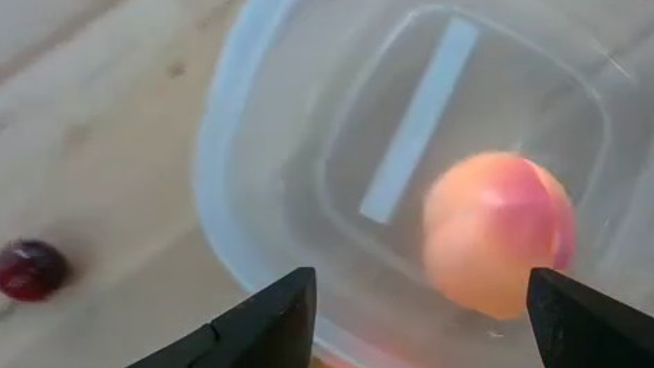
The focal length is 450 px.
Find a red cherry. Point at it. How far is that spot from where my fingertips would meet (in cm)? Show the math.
Where the fingertips would meet: pixel (432, 291), depth ≈ 11.0 cm
Red cherry: pixel (29, 270), depth ≈ 15.9 cm
Ahead = object depth - fingertip depth = 15.9 - 11.0 = 4.9 cm
Right of the fingertips ≈ -14.0 cm
Down from the fingertips ≈ 0.2 cm
Total distance = √(ahead² + right² + down²) = √(4.9² + (-14.0)² + 0.2²) = 14.8 cm
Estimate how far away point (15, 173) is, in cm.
17.8
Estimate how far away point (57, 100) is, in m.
0.179
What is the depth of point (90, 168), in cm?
17.9
